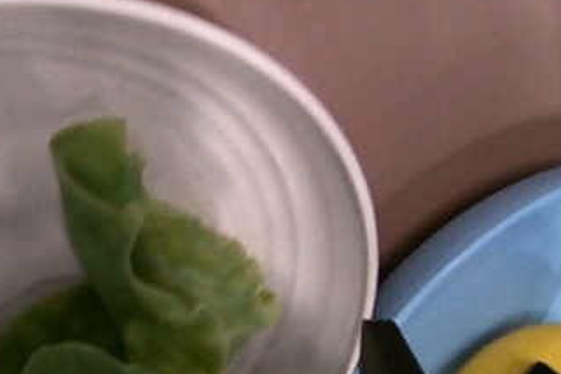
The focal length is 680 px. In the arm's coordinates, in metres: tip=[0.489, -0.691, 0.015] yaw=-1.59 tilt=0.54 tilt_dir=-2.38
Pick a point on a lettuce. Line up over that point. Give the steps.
Lettuce: pixel (96, 362)
Spot straight below the gripper: (162, 350)
Gap right in the image ≈ -0.017 m
Gap up in the image ≈ 0.007 m
Image right, in the arm's axes = (cos(yaw), sin(yaw)) = (cos(-1.59), sin(-1.59)) = (-0.019, -1.000)
Image up, in the arm's axes = (-sin(yaw), cos(yaw)) = (1.000, -0.019)
Move = gap right · image right + gap up · image up = -0.017 · (-0.019, -1.000) + 0.007 · (1.000, -0.019) = (0.007, 0.017) m
Target = tip + move = (0.489, -0.691) + (0.007, 0.017) = (0.496, -0.674) m
Length of the move = √(0.007² + 0.017²) = 0.018 m
Lined up already (within 0.02 m)? 0.018 < 0.02, so yes
